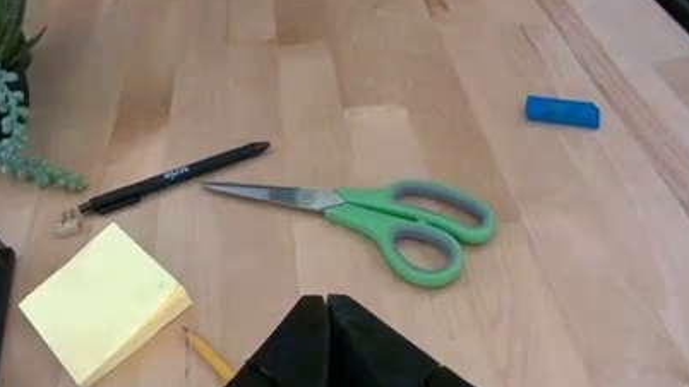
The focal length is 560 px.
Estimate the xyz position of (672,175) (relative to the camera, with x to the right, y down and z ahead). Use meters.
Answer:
(0.206, -0.010, 0.380)

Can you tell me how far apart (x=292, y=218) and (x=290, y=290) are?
2.23 inches

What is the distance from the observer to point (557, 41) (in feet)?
1.602

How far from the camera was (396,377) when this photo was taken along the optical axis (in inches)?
2.76

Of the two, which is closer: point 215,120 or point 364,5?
point 215,120

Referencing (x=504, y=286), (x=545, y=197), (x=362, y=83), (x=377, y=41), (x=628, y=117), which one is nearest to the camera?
(x=504, y=286)

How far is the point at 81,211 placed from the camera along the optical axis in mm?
375

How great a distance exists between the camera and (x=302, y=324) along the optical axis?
3.44 inches

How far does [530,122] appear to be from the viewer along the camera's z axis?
421 millimetres

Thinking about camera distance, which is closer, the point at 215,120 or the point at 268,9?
the point at 215,120

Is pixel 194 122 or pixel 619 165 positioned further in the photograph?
pixel 194 122

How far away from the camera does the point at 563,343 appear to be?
301 mm

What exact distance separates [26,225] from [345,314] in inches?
14.16

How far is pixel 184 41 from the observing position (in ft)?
1.716

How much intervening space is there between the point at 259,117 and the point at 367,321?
365mm

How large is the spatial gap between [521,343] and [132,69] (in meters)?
0.400

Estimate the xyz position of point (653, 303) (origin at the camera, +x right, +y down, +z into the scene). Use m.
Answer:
(0.164, 0.060, 0.316)

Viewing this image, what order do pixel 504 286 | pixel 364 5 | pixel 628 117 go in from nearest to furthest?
pixel 504 286 < pixel 628 117 < pixel 364 5

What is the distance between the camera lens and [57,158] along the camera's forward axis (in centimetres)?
42.0

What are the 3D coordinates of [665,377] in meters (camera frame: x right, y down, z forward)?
(0.156, 0.091, 0.288)

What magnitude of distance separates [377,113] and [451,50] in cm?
10.1

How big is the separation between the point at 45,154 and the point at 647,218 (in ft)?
1.404

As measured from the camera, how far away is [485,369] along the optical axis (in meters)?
0.292
